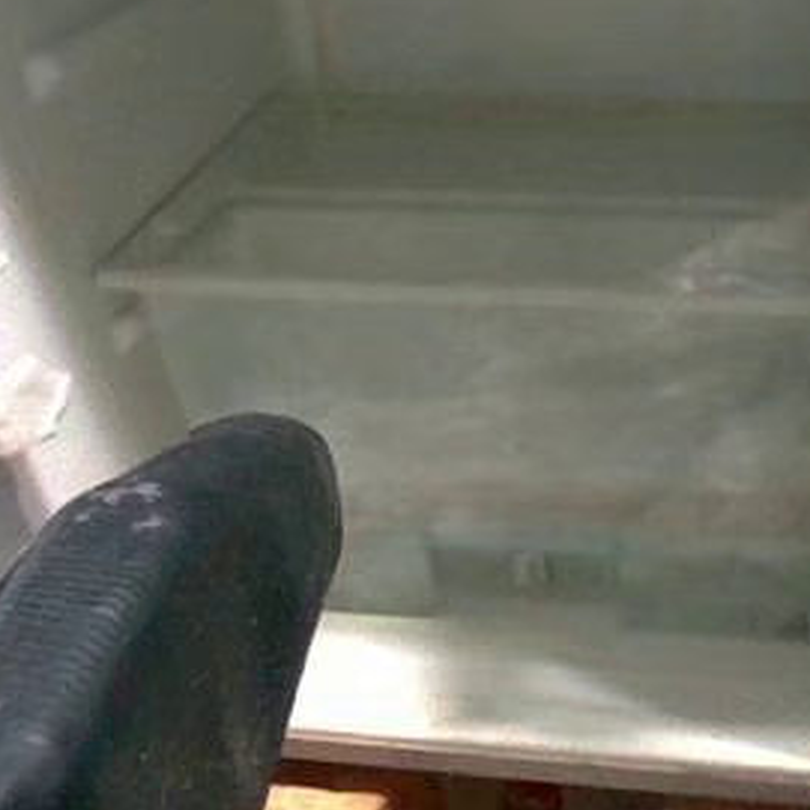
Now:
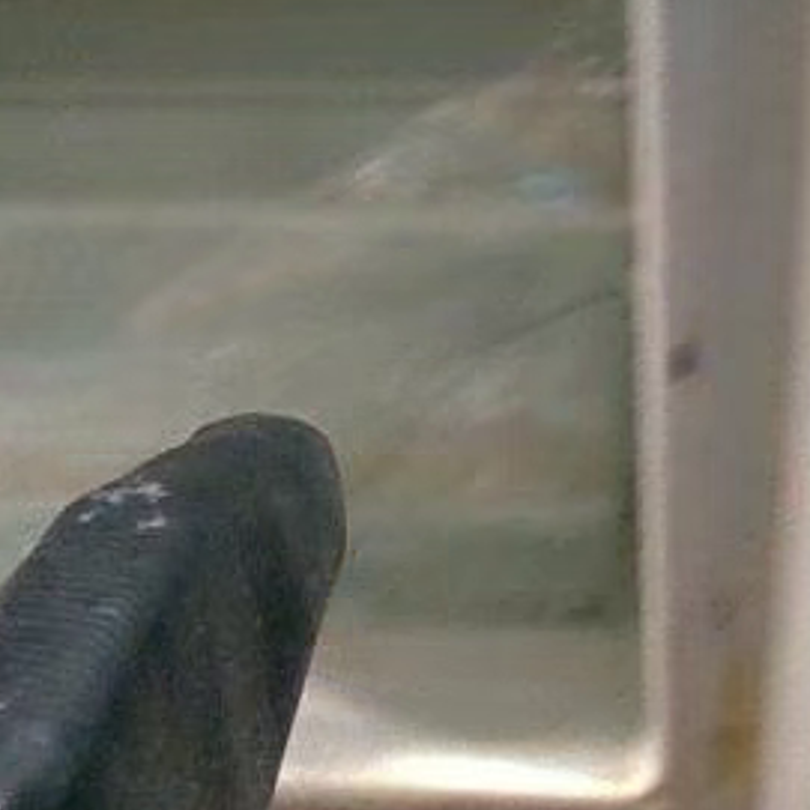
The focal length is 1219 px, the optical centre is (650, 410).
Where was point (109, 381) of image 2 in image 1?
[446, 423]
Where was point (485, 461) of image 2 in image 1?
[734, 498]
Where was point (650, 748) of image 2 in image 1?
out of view
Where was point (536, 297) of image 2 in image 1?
[794, 369]
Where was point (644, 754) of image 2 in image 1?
out of view
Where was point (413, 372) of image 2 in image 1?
[688, 424]
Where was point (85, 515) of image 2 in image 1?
on the gripper
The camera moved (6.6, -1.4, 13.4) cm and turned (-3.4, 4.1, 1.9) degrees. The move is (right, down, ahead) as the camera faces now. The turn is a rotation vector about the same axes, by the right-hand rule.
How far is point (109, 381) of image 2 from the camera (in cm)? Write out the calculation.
Same point in image 1: (446, 423)
Lens distortion: small
Corrected for the turn = (446, 423) rotated by (3.4, -4.1, -1.9) degrees = (354, 359)
Disparity in x = 354 - 109 = 245 px
Pixels from centre = 354 - 650 = -296 px
Depth = (focal length * move right - pixels from centre * move ahead) / disparity = (1219 * 6.6 - (-296) * 13.4) / 245 = (8045.4 - (-3966.4)) / 245 = 12011.8 / 245 = 49.0 cm
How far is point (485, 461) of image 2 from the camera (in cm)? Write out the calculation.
Same point in image 1: (734, 498)
Lens distortion: small
Corrected for the turn = (734, 498) rotated by (3.4, -4.1, -1.9) degrees = (648, 424)
Disparity in x = 648 - 485 = 163 px
Pixels from centre = 648 - 650 = -2 px
Depth = (focal length * move right - pixels from centre * move ahead) / disparity = (1219 * 6.6 - (-2) * 13.4) / 163 = (8045.4 - (-26.8)) / 163 = 8072.2 / 163 = 49.5 cm
